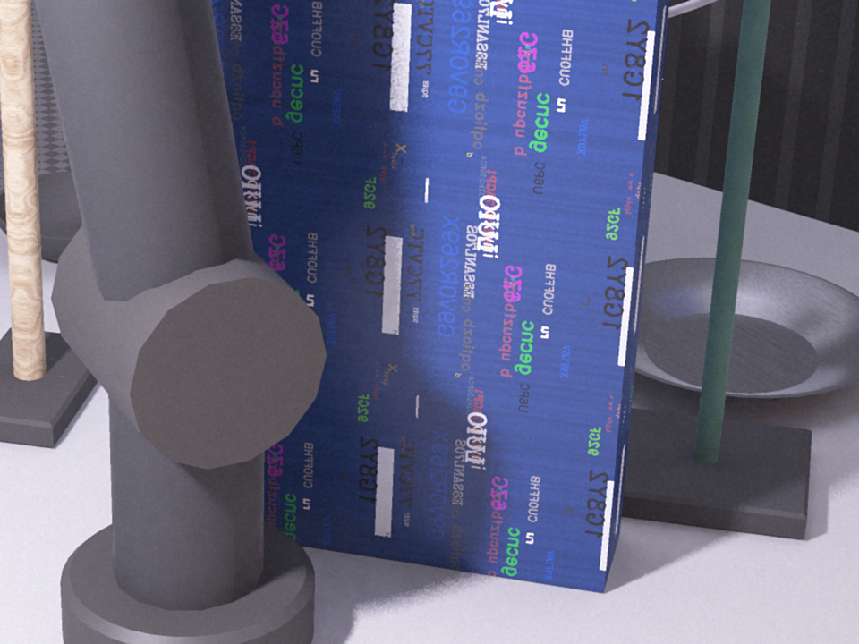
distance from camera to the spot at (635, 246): 947mm
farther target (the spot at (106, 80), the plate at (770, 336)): the plate at (770, 336)
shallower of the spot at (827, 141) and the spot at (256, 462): the spot at (256, 462)
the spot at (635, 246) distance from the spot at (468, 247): 72mm
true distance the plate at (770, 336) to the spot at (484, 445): 309mm
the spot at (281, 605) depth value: 943mm
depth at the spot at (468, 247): 962mm
